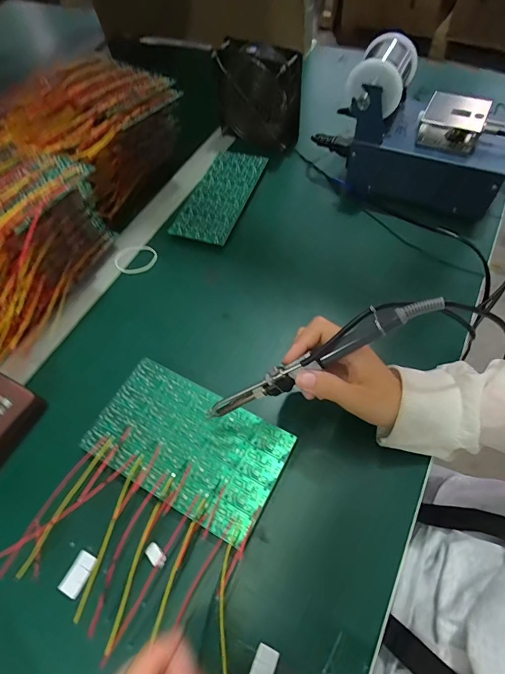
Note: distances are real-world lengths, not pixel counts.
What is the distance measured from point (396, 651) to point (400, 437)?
0.594 feet

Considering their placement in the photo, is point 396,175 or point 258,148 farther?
point 258,148

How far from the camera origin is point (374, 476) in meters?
0.329

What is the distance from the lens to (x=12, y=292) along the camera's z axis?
36.6 cm

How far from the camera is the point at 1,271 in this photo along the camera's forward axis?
1.145 ft

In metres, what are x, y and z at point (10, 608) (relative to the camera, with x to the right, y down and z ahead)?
(-0.188, 0.210, 0.293)

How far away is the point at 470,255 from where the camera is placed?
41.9 cm

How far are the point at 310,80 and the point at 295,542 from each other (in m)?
0.789

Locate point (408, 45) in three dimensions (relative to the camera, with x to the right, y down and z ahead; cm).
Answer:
(17.1, -32.0, 41.5)

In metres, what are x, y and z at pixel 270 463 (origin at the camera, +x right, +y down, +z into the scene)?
(0.015, 0.110, 0.329)

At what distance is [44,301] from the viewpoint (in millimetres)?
417

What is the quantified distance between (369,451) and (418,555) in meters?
0.146

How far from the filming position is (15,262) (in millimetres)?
360

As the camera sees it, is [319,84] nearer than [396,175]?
No

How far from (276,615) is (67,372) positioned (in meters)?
0.302

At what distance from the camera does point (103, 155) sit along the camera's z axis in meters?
0.443

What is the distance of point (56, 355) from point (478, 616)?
17.47 inches

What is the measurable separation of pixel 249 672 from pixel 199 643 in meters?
0.041

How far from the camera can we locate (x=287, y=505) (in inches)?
12.72

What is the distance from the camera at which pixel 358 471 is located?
33.1 centimetres

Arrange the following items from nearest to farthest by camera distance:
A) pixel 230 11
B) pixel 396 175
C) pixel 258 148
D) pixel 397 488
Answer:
1. pixel 397 488
2. pixel 396 175
3. pixel 258 148
4. pixel 230 11

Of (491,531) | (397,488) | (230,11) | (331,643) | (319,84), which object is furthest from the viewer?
(319,84)

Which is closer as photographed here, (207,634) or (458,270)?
(207,634)
